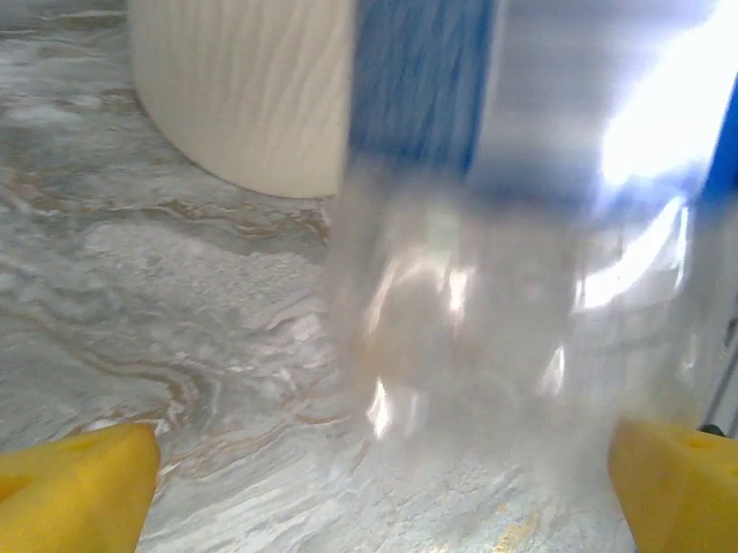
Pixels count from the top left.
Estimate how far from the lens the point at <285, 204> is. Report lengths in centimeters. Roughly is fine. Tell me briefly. The range from the camera to the point at <285, 204> is 36 centimeters.
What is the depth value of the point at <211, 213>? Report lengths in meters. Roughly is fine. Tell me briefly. The point at <211, 213> appears at a camera distance of 0.32 meters.
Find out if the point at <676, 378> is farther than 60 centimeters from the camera no
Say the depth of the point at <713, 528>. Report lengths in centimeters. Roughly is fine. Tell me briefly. The point at <713, 528> is at a depth of 7 centimeters.
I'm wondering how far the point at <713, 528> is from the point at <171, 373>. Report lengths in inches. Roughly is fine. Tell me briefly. The distance separating the point at <171, 373> and the point at <713, 528> is roughly 10 inches.
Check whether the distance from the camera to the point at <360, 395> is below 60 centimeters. yes
